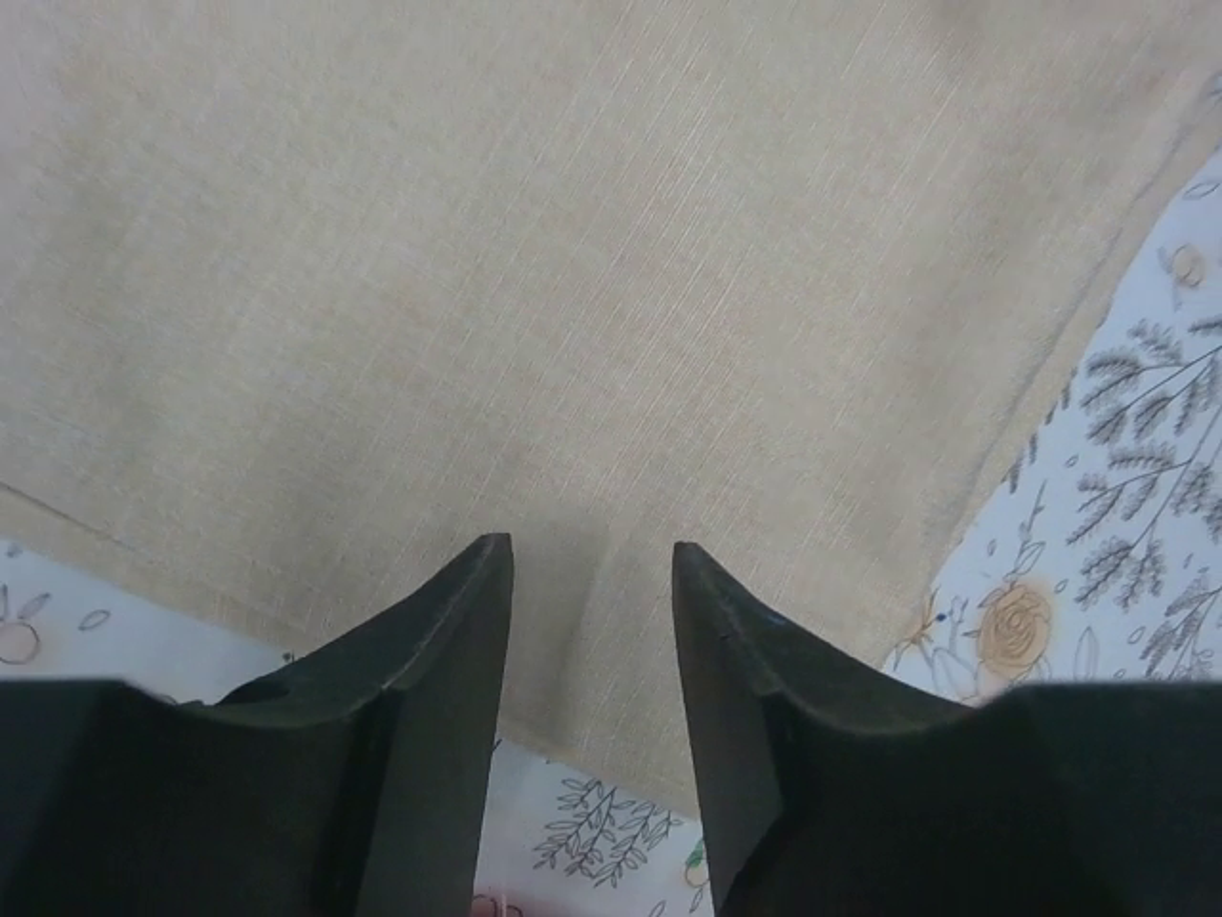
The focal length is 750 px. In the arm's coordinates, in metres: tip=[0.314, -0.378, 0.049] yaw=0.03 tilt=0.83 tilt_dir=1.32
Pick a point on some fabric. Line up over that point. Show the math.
Fabric: pixel (375, 285)
Spot straight below the gripper: (556, 532)
Gap right in the image ≈ -0.039 m
Gap up in the image ≈ 0.055 m
Image right, in the arm's axes = (cos(yaw), sin(yaw)) = (cos(0.03), sin(0.03)) = (1.000, 0.030)
Image up, in the arm's axes = (-sin(yaw), cos(yaw)) = (-0.030, 1.000)
Move = gap right × image right + gap up × image up = -0.039 × (1.000, 0.030) + 0.055 × (-0.030, 1.000) = (-0.041, 0.054) m
Goal = tip + move = (0.314, -0.378) + (-0.041, 0.054) = (0.273, -0.324) m
Length of the move = √((-0.041)² + 0.054²) = 0.068 m
Lined up before moving (within 0.02 m)? 0.068 ≥ 0.02, so no
